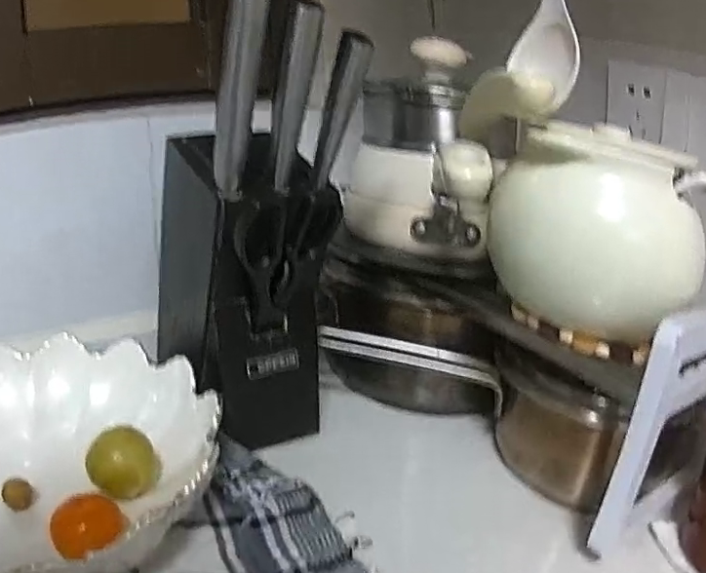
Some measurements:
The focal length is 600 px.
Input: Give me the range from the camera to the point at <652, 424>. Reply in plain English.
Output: Its depth is about 312 millimeters.
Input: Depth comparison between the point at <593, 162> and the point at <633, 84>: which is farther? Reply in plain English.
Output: It would be the point at <633, 84>.
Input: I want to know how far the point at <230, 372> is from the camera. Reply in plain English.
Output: Maybe 418 millimeters.
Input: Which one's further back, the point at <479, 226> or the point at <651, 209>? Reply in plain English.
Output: It would be the point at <479, 226>.
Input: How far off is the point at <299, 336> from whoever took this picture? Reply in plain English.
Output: That's 447 millimeters.
